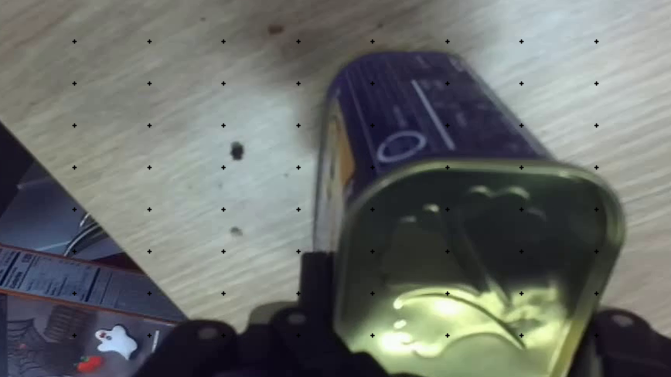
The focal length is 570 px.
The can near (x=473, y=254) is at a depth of 0.115 m.
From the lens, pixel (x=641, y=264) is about 0.220 m away.
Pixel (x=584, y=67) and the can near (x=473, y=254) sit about 0.088 m from each other.
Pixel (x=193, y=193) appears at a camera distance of 0.188 m.
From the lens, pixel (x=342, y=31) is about 0.161 m away.
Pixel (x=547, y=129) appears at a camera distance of 0.183 m.
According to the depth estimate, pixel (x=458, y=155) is 0.110 m from the camera.
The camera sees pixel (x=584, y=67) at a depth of 0.172 m.
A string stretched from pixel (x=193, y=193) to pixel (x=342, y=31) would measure 0.072 m.
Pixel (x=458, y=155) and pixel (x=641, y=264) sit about 0.150 m from each other.
